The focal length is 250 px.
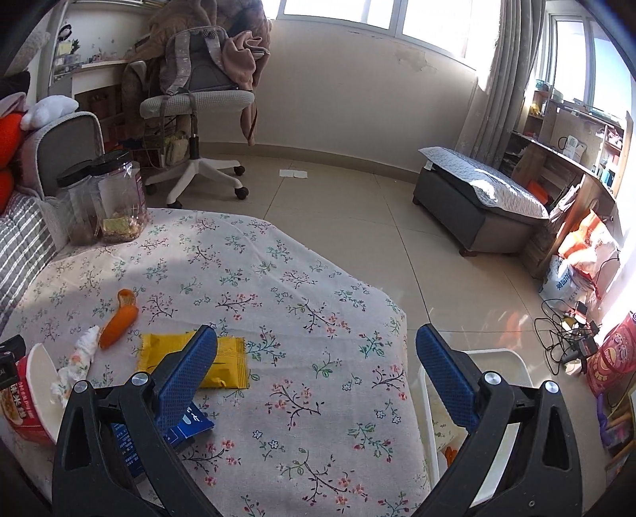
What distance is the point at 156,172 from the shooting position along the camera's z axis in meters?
1.266

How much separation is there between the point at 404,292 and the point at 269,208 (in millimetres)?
660

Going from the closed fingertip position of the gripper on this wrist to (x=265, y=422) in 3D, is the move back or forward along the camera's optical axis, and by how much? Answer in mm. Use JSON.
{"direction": "forward", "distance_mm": 63}

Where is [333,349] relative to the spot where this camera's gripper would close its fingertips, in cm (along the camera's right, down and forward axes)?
(1.6, 6.6, 13.7)

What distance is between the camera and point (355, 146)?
1.593 m

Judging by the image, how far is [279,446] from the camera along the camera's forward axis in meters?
0.175

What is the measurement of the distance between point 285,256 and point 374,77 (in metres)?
1.527

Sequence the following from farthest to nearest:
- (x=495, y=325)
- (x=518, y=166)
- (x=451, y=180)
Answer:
(x=518, y=166)
(x=451, y=180)
(x=495, y=325)

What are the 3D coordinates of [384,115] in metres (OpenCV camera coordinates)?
(0.452, -0.991, 1.430)

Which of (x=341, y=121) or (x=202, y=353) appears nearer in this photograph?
(x=202, y=353)

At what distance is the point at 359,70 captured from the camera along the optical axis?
1243 millimetres

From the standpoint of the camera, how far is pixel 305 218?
40.19 inches

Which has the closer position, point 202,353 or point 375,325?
point 202,353

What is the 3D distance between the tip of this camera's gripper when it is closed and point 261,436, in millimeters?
148

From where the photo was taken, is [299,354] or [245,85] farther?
[245,85]

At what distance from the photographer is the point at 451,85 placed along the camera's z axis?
1.204m

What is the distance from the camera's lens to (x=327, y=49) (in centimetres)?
115.4

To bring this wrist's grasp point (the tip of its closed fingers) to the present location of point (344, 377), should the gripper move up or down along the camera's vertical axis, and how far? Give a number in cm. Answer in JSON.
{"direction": "down", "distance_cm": 8.8}

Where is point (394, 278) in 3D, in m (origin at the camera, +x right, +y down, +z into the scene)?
(0.258, 0.062, 0.807)

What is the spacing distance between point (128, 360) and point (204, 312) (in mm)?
122

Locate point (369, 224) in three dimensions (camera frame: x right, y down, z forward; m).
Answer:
(0.228, -0.157, 1.069)

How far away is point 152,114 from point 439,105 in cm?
170.3

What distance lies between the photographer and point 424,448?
7.16 inches

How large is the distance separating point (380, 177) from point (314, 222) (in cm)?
88.2

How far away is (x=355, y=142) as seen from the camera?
1574 millimetres

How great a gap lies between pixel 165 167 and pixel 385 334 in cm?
169.6

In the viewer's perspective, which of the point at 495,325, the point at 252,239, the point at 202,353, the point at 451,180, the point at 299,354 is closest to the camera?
the point at 202,353
